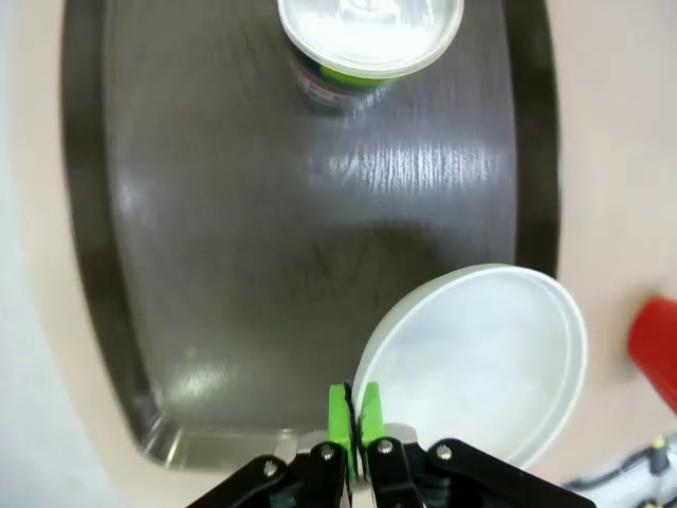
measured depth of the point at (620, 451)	29.6 centimeters
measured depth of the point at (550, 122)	18.7 centimeters
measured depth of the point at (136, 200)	20.6 centimeters
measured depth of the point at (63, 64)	16.1 centimeters
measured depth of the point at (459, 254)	22.5 centimeters
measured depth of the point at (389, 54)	8.8 centimeters
